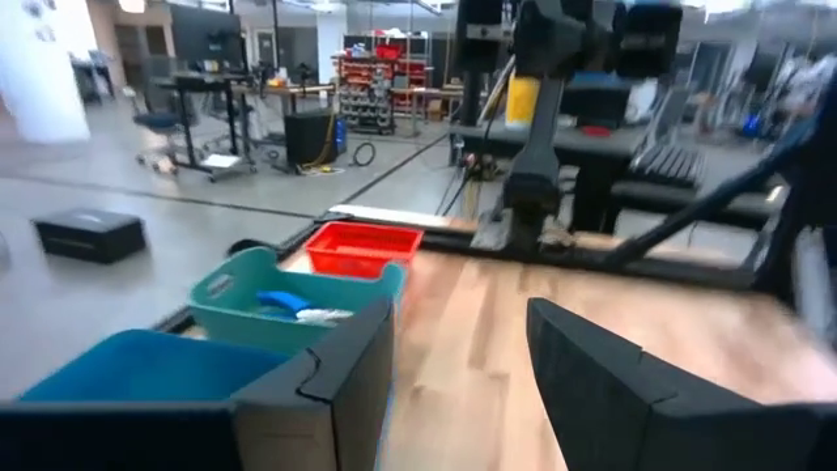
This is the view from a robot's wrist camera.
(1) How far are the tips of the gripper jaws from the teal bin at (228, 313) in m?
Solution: around 0.327 m
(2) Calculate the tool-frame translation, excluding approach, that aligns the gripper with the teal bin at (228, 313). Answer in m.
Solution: 0.184 m to the left and 0.134 m down
